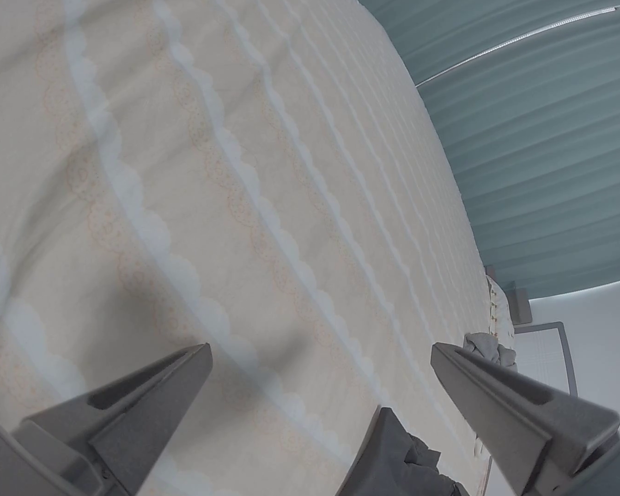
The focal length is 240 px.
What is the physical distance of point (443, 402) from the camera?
14.48 inches

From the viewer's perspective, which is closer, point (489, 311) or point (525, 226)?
point (489, 311)

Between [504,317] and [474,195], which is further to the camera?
[474,195]

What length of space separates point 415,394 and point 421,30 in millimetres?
1706

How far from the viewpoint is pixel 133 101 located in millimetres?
106

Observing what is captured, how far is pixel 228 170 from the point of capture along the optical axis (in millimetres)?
153

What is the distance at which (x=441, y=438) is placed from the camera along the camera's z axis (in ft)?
1.13

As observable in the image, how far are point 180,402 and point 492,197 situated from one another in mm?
1737

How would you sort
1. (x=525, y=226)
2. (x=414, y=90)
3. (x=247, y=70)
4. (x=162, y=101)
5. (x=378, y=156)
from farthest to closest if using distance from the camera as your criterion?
1. (x=525, y=226)
2. (x=414, y=90)
3. (x=378, y=156)
4. (x=247, y=70)
5. (x=162, y=101)

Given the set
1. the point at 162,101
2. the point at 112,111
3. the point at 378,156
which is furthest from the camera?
the point at 378,156

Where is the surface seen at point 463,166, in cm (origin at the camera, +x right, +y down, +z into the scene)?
(95.9, -50.2, 128.0)

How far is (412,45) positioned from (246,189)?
1605 millimetres

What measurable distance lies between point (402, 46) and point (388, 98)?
1.11 m

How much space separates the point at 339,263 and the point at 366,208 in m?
0.09

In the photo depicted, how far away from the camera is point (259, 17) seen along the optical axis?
198 mm

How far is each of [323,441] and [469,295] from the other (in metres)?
0.73

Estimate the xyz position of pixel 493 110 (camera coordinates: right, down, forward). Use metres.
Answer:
(1.050, -0.777, 1.014)

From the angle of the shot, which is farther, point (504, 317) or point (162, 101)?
point (504, 317)

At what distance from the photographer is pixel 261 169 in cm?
17.4

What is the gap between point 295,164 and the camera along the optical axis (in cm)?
20.2

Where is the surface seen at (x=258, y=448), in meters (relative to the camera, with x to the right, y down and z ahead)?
(-0.033, 0.127, 0.125)

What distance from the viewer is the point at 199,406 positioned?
0.11 m

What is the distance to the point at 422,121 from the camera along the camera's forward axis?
0.76 m
